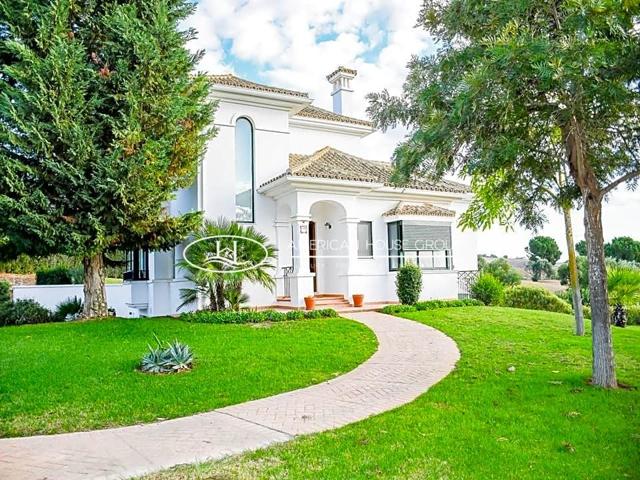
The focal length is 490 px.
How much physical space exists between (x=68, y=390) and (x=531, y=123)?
8798mm

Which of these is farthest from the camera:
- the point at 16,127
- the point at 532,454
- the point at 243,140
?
the point at 243,140

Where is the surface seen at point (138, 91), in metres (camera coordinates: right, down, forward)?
(-5.20, -4.25, 14.05)

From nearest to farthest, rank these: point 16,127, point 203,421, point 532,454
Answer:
point 532,454 < point 203,421 < point 16,127

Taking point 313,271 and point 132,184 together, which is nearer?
point 132,184

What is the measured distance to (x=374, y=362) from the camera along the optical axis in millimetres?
10094

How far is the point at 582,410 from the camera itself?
6.69 m

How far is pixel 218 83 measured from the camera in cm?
1781

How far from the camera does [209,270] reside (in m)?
15.3

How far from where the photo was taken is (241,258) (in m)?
15.7

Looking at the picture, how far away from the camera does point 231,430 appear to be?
6.12 meters

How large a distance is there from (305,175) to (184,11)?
646 cm

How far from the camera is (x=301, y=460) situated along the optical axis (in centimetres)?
505

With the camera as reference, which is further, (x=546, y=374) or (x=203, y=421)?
(x=546, y=374)

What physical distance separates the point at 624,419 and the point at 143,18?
1519 cm

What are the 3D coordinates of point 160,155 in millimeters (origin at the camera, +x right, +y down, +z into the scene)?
(-4611, -2443, 14195)

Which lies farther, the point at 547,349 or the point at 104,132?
the point at 104,132

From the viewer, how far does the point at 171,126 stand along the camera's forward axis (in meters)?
14.6

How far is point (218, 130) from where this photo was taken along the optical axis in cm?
1659

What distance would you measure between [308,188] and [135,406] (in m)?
11.4

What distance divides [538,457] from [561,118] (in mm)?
5072

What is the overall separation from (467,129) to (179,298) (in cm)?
1326

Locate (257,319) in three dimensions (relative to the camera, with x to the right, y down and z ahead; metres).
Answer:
(-1.89, 2.41, 14.87)
